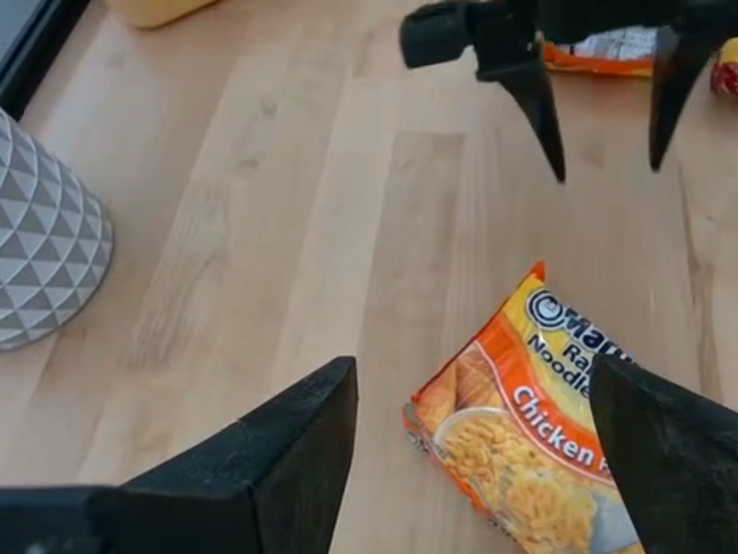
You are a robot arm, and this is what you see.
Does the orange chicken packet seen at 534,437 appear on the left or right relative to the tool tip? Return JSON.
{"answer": "right"}
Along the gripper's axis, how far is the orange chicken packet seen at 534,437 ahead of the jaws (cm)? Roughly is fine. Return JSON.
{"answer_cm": 10}
